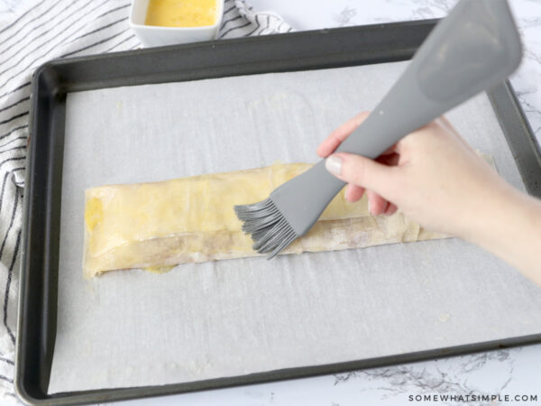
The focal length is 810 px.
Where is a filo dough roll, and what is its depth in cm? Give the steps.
Position in the image: (215, 220)
Endpoints: (86, 223), (443, 236)
Apparent span = sqrt((443 - 86)^2 + (236 - 223)^2) = 357 px
Real span ≈ 29.0 cm
Distance = focal length * real span / apparent span = 810 * 29.0 / 357 = 65.8 cm
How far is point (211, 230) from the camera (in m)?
0.648
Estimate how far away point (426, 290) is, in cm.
64.0
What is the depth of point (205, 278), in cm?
64.4
